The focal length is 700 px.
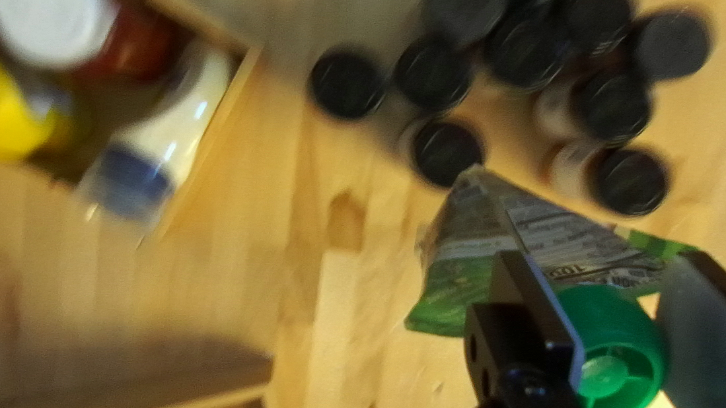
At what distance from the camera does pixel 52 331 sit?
0.517 metres

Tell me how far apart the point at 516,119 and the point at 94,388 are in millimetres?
379

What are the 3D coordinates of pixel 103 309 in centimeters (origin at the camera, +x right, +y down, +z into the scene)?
(-19.9, 8.1, 51.7)

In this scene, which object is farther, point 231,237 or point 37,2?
point 231,237

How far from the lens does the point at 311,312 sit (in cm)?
52.6

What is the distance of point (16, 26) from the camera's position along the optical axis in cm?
33.7

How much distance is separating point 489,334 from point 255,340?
411 mm

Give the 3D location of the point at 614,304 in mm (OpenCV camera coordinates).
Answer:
(59, 24, 168)

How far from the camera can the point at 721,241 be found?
0.537m

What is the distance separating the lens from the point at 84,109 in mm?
478

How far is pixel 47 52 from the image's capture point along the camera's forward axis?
34.1 cm

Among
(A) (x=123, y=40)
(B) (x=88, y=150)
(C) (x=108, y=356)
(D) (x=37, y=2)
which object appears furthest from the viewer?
(C) (x=108, y=356)

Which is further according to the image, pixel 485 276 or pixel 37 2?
pixel 37 2

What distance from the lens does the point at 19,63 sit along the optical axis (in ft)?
1.300

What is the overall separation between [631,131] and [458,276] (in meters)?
0.236

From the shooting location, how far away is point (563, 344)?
12.0 centimetres

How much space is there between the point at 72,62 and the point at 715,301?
31.8 cm

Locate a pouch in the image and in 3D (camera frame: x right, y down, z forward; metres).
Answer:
(535, 238), at (0.055, 0.011, 0.226)
